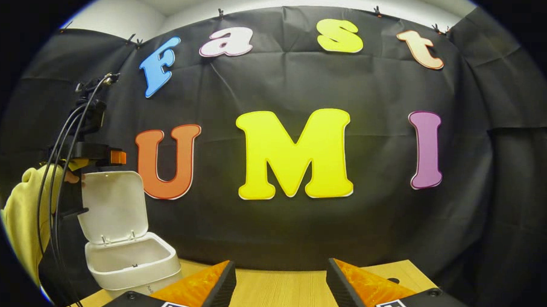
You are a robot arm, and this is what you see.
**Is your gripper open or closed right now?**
Open

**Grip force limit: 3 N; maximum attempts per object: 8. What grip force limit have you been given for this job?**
3 N

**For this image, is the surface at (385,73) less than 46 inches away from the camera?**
Yep

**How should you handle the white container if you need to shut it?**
Push the raised lid down gently so the hinge isn't strained and the container doesn't tip.

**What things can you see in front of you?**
Colourful letters, black curtain, white lidded container, wooden surface, cabled device

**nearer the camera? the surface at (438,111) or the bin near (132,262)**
The bin near (132,262) sits closer.

